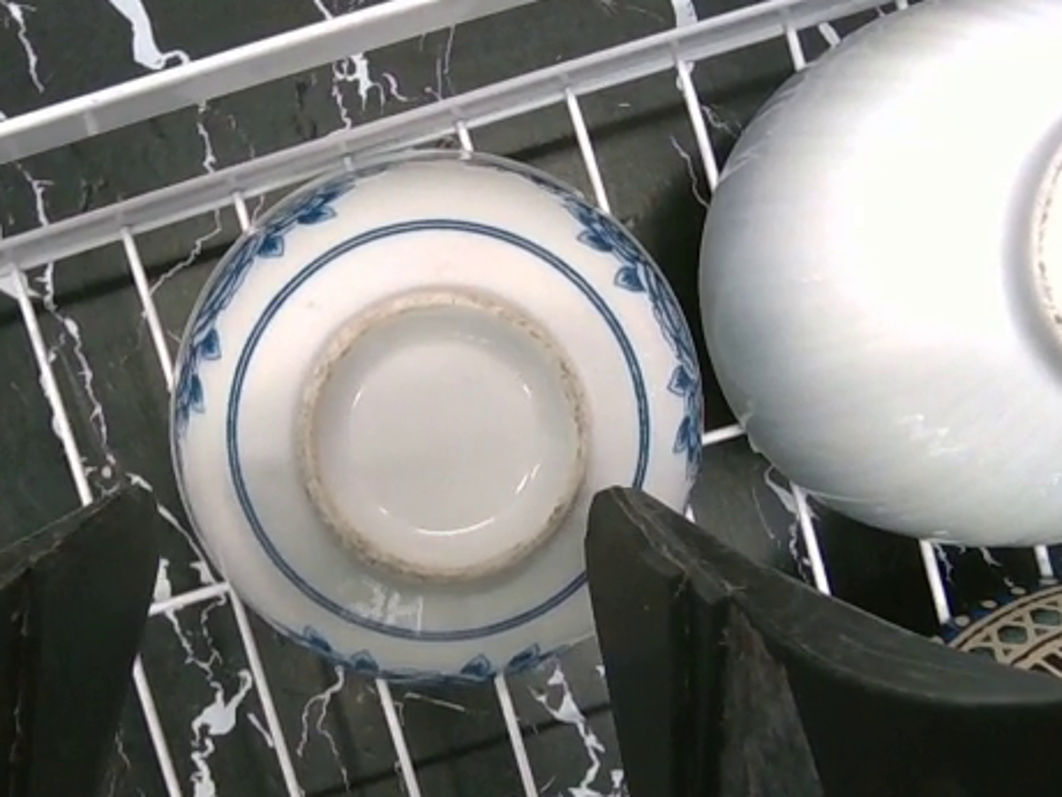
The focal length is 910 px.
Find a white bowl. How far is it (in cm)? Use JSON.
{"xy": [906, 278], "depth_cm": 15.7}
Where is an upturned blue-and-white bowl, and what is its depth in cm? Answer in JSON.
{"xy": [439, 416], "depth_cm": 14.8}
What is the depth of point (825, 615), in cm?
8.8
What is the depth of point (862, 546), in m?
0.253
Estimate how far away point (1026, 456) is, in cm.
15.7
